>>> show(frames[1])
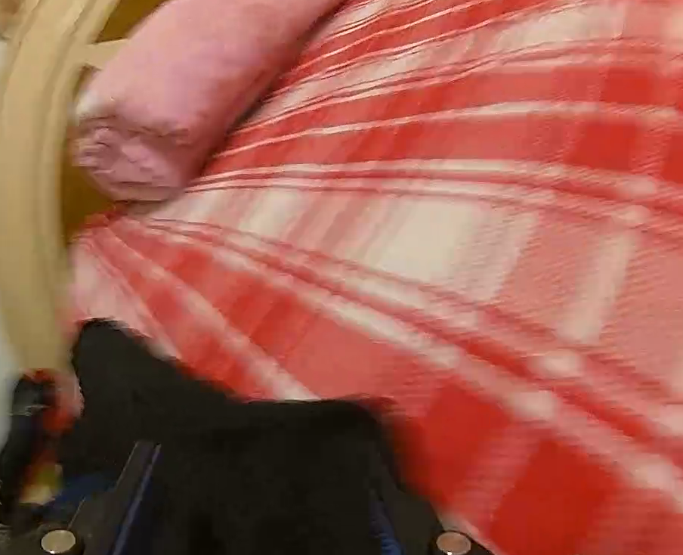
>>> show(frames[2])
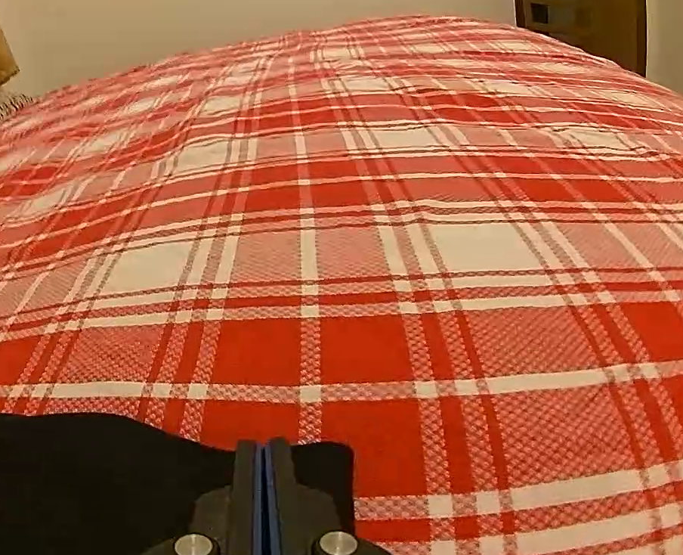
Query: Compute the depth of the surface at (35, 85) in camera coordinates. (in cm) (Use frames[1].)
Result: 80.3 centimetres.
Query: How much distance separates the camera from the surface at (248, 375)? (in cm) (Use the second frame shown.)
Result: 16.2 centimetres.
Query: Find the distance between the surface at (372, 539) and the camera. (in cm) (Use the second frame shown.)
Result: 11.0 centimetres.
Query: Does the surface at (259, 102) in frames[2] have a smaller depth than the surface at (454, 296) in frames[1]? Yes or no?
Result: No.
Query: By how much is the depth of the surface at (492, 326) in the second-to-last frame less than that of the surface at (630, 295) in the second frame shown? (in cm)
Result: 3.3 centimetres.
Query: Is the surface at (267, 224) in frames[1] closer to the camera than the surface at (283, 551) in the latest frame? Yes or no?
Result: No.
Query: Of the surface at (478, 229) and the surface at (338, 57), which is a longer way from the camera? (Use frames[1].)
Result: The surface at (338, 57).
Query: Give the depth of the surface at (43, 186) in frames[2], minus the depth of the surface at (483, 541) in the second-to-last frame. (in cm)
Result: 30.6 centimetres.
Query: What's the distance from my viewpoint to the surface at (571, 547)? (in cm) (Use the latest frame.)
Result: 10.2 centimetres.
